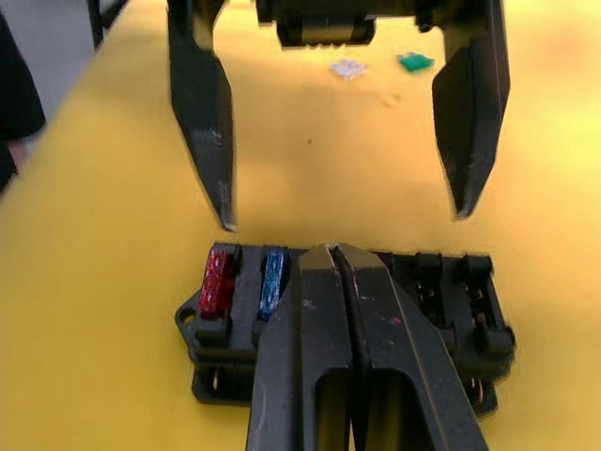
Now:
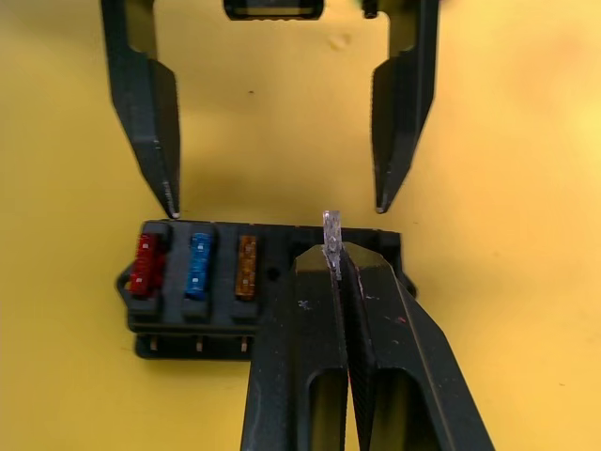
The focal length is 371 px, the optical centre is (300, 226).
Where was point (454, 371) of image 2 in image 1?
on the gripper
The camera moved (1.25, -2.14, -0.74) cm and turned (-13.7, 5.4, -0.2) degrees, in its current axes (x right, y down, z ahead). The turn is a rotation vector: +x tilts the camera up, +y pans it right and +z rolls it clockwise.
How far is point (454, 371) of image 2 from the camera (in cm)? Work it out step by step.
Same point in image 1: it moves with the camera, so can't triangulate
Depth: about 6.0 cm
